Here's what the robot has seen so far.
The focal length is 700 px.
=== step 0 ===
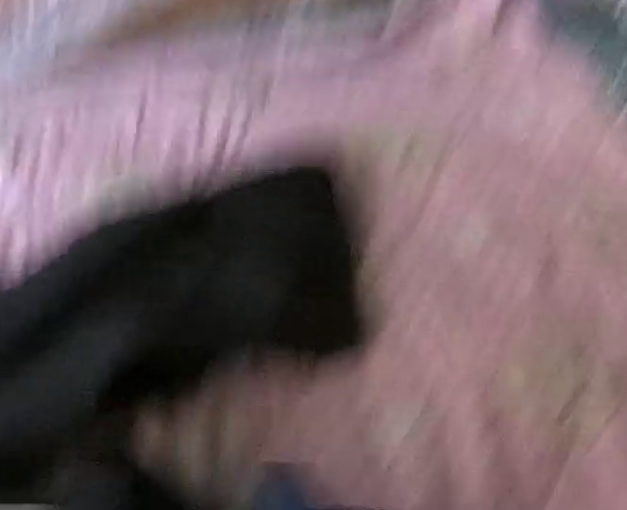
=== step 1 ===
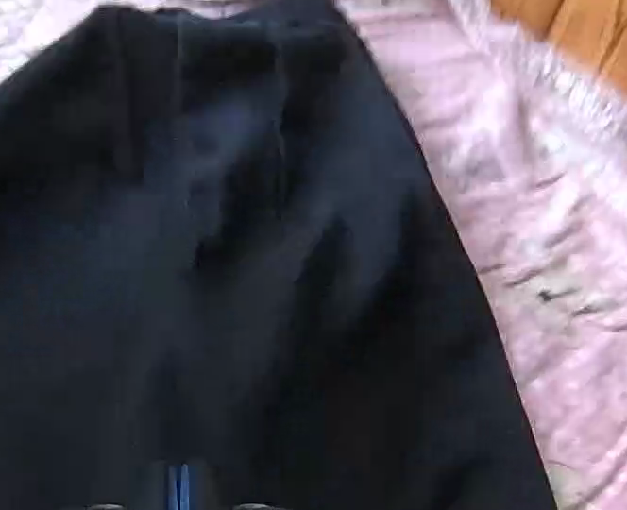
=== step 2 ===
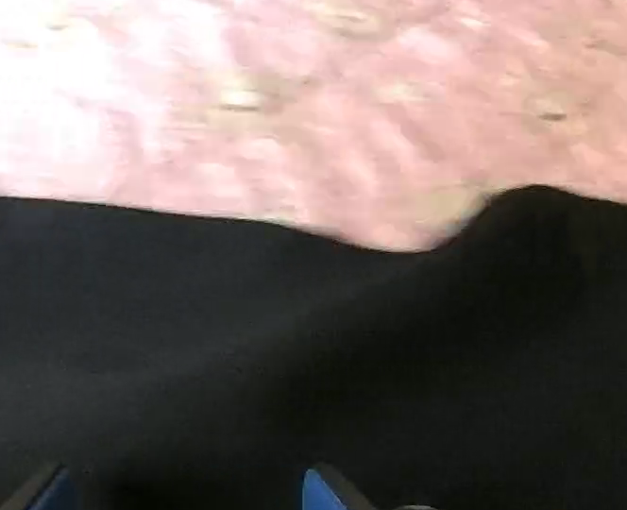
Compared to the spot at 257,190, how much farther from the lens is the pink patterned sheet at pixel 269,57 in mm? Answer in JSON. {"result_mm": 68}
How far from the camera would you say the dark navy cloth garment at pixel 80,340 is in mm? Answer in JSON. {"result_mm": 218}
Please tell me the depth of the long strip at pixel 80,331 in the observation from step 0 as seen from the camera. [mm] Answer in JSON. {"result_mm": 280}
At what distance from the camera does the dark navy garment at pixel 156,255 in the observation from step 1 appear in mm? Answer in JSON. {"result_mm": 271}
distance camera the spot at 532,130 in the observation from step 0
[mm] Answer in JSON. {"result_mm": 437}
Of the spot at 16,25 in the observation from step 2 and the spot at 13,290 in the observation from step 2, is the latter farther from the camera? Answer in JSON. {"result": false}
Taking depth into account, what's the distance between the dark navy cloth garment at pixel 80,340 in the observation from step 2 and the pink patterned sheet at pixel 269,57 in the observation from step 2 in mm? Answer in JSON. {"result_mm": 189}
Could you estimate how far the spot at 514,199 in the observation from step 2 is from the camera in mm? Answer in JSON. {"result_mm": 286}
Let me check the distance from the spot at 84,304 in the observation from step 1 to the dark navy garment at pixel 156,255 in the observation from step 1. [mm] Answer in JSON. {"result_mm": 36}
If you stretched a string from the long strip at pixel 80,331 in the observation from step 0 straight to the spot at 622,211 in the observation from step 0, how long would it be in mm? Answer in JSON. {"result_mm": 310}
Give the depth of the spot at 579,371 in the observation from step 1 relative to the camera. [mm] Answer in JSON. {"result_mm": 318}
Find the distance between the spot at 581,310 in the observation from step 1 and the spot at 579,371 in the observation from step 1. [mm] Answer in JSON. {"result_mm": 39}
